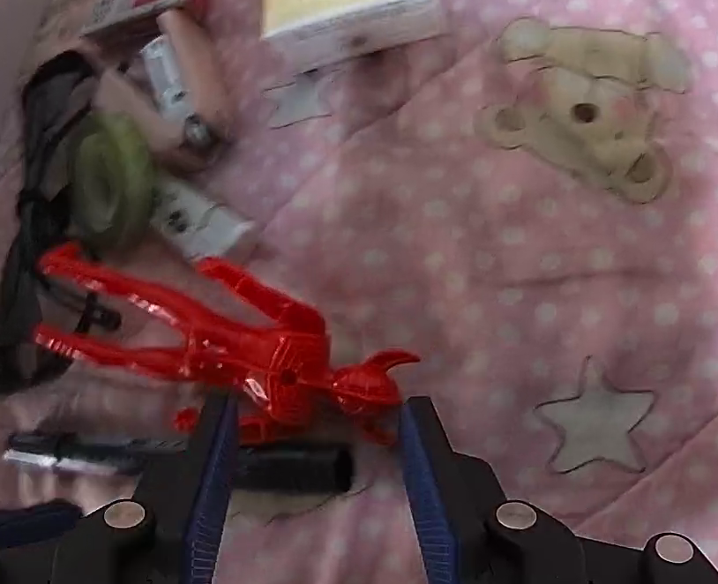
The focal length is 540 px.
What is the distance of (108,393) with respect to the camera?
16.6cm

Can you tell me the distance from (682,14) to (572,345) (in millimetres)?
105

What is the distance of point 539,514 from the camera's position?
8.0 centimetres

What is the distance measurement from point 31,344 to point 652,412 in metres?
0.186

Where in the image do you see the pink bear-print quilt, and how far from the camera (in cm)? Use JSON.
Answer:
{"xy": [627, 234], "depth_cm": 12.2}

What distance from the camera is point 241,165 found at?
6.58 inches

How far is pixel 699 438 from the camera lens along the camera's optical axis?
10.7cm

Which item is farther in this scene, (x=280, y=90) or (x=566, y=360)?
(x=280, y=90)

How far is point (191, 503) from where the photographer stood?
0.081 meters

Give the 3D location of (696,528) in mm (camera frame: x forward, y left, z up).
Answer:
(101, -80, -56)

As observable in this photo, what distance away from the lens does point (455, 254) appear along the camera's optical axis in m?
0.137

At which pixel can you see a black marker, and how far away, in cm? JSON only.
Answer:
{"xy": [292, 467], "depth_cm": 13.1}

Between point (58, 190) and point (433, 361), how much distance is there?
149 millimetres

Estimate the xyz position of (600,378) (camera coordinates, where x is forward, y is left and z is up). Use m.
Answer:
(0.118, -0.057, -0.020)

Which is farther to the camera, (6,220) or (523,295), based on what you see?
(6,220)

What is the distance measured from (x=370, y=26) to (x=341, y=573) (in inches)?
5.94

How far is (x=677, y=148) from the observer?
121 millimetres

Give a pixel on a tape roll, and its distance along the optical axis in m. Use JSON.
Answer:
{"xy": [115, 181], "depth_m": 0.164}

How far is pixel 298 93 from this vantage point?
165 mm

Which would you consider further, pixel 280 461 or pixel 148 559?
pixel 280 461
